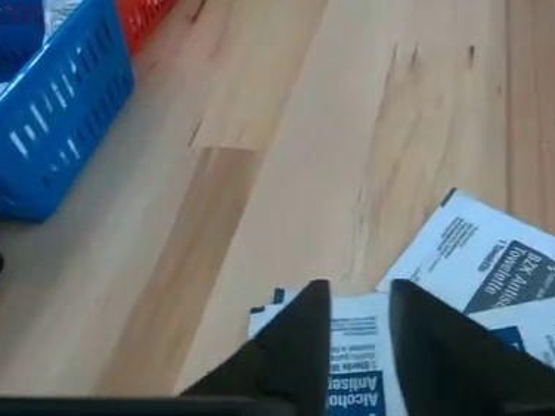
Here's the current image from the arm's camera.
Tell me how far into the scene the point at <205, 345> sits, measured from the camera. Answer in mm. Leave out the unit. 161
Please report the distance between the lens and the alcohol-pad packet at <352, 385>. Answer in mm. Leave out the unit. 140
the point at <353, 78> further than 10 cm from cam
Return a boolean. true
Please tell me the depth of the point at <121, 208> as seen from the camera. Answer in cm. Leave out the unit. 21
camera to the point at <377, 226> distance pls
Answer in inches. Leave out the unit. 7
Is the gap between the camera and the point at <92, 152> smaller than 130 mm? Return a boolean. false
